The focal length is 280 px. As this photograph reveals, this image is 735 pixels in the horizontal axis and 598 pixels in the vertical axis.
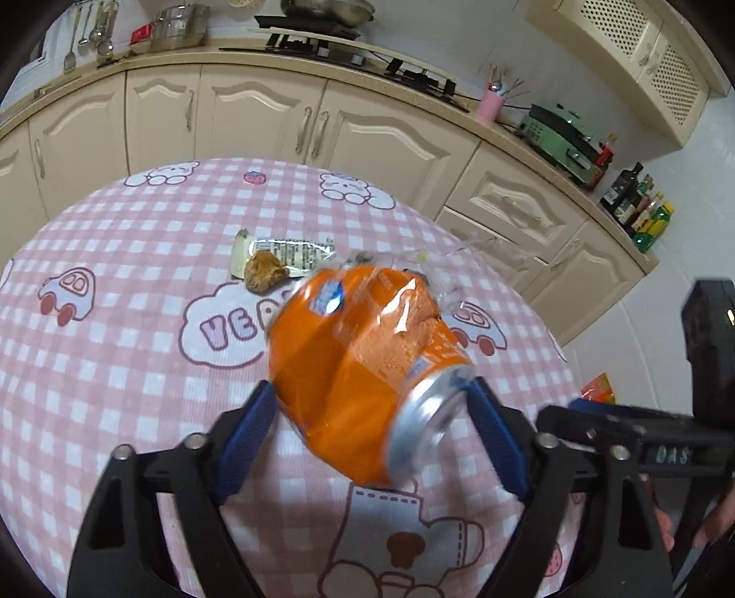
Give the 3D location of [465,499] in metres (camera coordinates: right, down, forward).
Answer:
(0.053, 0.105, 0.123)

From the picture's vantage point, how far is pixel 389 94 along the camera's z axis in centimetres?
51.9

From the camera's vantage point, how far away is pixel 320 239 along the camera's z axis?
20.6 cm

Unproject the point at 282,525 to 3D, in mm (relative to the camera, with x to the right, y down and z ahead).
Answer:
(-38, 95, 93)

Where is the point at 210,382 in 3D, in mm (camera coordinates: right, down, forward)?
(-79, 36, 121)

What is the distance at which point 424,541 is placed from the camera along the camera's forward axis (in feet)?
0.340

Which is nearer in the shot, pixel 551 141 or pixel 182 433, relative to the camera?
pixel 182 433

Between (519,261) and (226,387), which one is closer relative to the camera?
(226,387)

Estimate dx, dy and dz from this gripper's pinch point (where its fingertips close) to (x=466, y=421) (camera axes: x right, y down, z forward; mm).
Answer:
(58, 33, 24)

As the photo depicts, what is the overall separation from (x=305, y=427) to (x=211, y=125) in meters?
0.897

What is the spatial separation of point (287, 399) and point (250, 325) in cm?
5.4

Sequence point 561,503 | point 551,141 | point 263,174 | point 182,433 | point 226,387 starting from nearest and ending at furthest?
point 561,503
point 182,433
point 226,387
point 263,174
point 551,141

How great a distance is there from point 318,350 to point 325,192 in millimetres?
189

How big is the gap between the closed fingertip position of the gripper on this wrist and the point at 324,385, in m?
0.030

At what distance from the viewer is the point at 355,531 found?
101 mm

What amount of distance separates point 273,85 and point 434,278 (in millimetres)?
693

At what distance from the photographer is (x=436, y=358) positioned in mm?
99

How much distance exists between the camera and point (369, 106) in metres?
0.554

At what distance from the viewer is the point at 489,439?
8.7cm

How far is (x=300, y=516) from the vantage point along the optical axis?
0.323ft

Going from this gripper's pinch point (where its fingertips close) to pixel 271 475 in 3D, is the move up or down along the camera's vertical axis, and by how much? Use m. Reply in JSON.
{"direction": "down", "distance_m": 0.040}

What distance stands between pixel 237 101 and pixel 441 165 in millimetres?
587

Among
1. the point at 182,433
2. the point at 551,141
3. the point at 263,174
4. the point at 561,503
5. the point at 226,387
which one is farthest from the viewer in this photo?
the point at 551,141

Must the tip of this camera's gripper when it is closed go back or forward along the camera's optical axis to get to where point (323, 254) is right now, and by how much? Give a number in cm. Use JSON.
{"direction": "forward", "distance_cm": 5.4}

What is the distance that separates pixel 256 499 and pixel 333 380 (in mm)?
68

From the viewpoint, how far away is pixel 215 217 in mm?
186

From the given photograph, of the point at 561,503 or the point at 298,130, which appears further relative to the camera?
the point at 298,130
